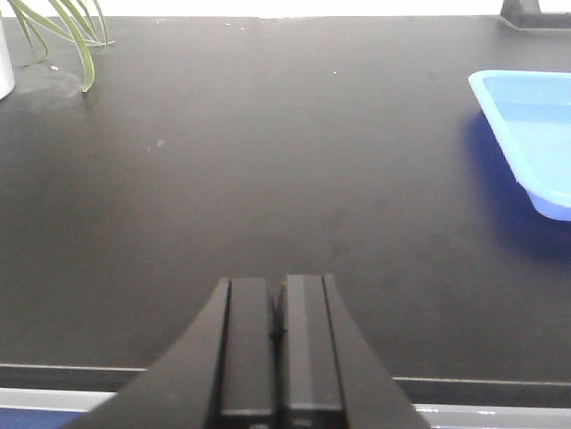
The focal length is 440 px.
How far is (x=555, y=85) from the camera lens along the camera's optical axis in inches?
18.77

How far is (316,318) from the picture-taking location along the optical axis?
0.095 metres

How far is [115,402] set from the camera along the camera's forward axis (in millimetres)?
68

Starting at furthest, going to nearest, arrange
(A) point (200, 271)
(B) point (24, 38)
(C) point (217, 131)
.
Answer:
(B) point (24, 38) > (C) point (217, 131) > (A) point (200, 271)

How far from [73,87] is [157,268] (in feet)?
1.178

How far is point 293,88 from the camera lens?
21.55 inches

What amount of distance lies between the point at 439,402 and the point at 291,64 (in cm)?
47.9

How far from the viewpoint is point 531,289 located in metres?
0.282

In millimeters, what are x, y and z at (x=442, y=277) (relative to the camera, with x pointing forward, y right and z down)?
(291, 109, 54)

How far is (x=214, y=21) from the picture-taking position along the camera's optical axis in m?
0.785

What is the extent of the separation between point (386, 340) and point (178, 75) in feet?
1.493

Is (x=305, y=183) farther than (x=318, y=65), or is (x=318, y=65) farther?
(x=318, y=65)

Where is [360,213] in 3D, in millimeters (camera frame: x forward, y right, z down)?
(347, 67, 14)

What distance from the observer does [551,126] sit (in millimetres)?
448

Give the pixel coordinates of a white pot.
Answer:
(4, 63)

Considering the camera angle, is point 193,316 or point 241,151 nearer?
point 193,316

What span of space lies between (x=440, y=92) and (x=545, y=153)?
0.491 feet

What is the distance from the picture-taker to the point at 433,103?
0.501 metres
